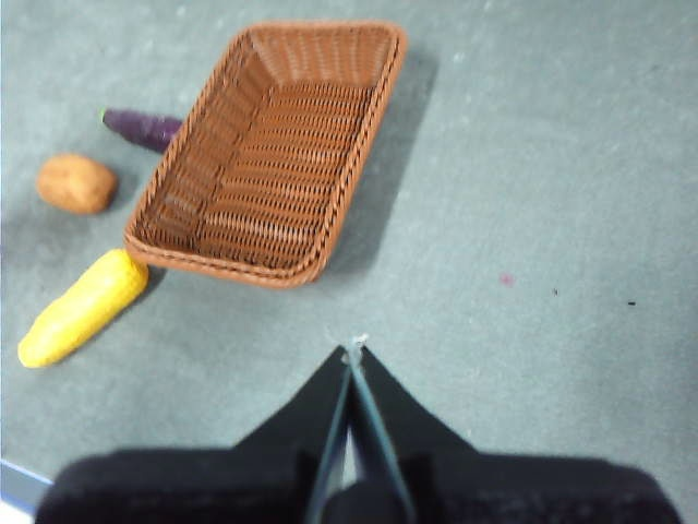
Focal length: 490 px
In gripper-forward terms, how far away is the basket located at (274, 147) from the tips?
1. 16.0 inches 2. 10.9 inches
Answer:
1.
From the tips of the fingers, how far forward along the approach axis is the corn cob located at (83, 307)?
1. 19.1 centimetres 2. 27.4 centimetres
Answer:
2.
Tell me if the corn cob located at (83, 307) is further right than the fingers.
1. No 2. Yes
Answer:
1.
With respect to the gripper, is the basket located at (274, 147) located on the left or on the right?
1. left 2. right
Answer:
1.
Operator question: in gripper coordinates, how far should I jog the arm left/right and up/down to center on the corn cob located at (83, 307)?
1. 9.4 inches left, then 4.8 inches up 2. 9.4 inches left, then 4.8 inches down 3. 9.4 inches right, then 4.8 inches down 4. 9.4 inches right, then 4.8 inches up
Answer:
2.
